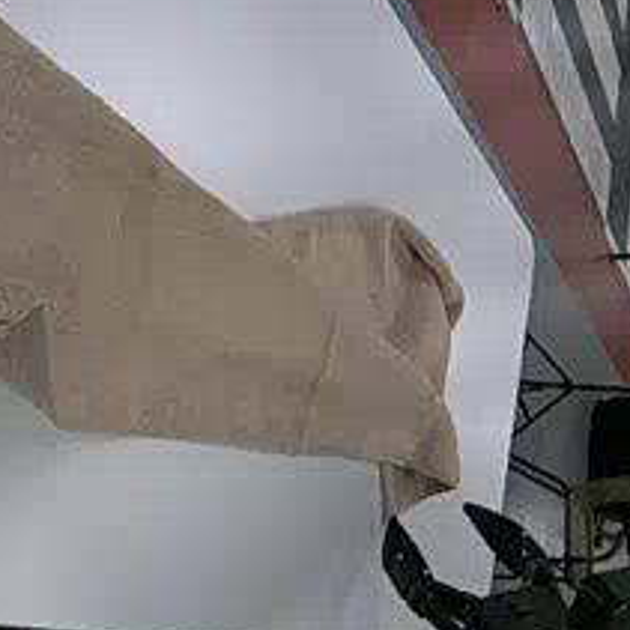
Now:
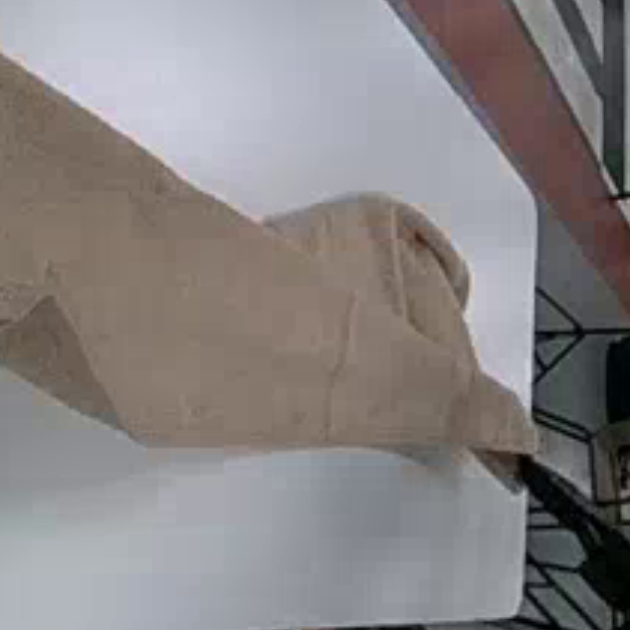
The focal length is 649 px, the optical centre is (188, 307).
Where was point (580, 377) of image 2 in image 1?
[565, 432]
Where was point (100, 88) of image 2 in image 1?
[104, 70]
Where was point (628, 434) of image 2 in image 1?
[605, 493]
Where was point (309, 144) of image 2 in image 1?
[311, 157]
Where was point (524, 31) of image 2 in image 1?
[541, 83]
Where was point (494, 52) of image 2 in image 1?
[510, 100]
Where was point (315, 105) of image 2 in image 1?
[321, 119]
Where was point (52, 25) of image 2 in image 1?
[62, 2]
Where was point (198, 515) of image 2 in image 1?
[157, 513]
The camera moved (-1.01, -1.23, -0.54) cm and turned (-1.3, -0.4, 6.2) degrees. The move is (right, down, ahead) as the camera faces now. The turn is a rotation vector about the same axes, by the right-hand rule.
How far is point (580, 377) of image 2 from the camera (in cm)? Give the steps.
Match in image 1: (565, 432)
Lens distortion: small
With the camera's turn undone = (565, 432) rotated by (1.3, 0.4, -6.2) degrees = (580, 376)
Disparity in y = 376 - 377 = -1 px, too small to triangulate
Depth by eye ~ 411.6 cm
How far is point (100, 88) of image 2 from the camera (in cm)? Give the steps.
Match in image 1: (104, 70)
Lens distortion: small
With the camera's turn undone = (104, 70) rotated by (1.3, 0.4, -6.2) degrees = (82, 64)
Disparity in y = 64 - 88 = -24 px
Pixels from centre = 64 - 307 = -243 px
Depth = (focal length * move down - pixels from centre * move ahead) / disparity = (649 * (-1.23) - (-243) * (-0.54)) / (-24) = (-798.27 - 131.22) / (-24) = -929.49 / (-24) = 38.7 cm
